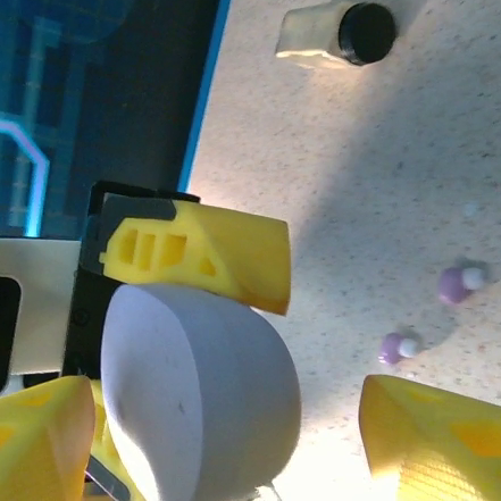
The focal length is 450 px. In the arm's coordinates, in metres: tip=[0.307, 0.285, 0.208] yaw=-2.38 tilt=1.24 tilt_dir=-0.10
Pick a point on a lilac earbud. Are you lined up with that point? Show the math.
Lilac earbud: at (459, 282)
Spot straight below the gripper: (226, 398)
Gap right in the image: about -0.067 m, ignoring height (the point only appears right of the landing spot because of the viewpoint)
Gap up in the image: about 0.059 m
Image right, in the arm's axes = (cos(yaw), sin(yaw)) = (cos(-2.38), sin(-2.38)) = (-0.724, -0.690)
Image up, in the arm's axes = (-sin(yaw), cos(yaw)) = (0.690, -0.724)
Move = gap right * image right + gap up * image up = -0.067 * (-0.724, -0.690) + 0.059 * (0.690, -0.724) = (0.089, 0.004) m
New position = tip + move = (0.307, 0.285) + (0.089, 0.004) = (0.396, 0.289) m
Length of the move = sqrt(0.089^2 + 0.004^2) = 0.089 m
Lined up (within 0.02 m)? 0.089 >= 0.02, so no
